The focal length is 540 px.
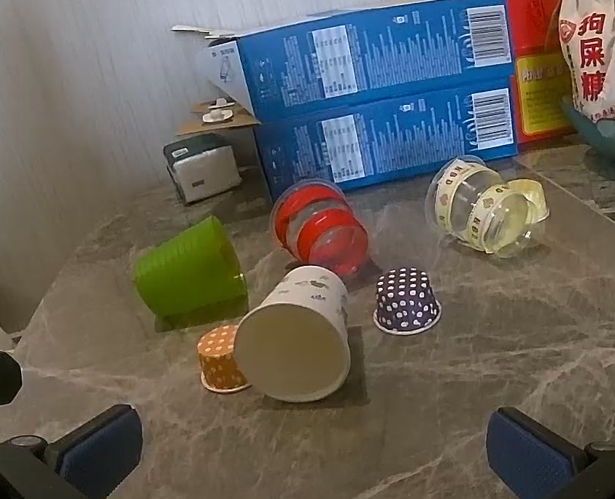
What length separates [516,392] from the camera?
0.977 feet

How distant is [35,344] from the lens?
489 millimetres

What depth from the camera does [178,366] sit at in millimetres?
402

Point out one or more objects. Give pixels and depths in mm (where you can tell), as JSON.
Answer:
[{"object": "purple dotted cup", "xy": [405, 301], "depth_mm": 371}, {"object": "red-banded clear cup", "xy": [322, 234]}, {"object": "green plastic cup", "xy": [191, 277], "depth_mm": 444}, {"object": "small orange dotted cup", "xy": [221, 357], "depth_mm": 354}, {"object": "white paper cup", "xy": [295, 331], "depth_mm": 317}, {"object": "yellow-patterned clear cup", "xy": [485, 214]}]

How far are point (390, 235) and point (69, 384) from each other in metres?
0.32

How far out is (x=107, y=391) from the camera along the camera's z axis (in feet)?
1.28

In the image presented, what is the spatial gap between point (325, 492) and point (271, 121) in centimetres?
43.2

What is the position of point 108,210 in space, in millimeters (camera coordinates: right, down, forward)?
(-339, -70, 882)

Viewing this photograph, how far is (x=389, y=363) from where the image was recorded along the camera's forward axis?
351 mm

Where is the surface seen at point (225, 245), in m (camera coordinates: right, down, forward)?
(-0.067, -0.003, 0.445)

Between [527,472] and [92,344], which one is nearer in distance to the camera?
[527,472]

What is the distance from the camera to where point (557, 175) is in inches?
22.05

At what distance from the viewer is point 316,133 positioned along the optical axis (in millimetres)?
612

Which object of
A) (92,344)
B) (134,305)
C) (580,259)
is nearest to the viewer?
(580,259)

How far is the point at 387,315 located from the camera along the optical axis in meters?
0.38

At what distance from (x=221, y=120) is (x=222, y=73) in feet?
0.28

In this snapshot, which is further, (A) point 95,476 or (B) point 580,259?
(B) point 580,259

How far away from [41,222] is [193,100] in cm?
34.5
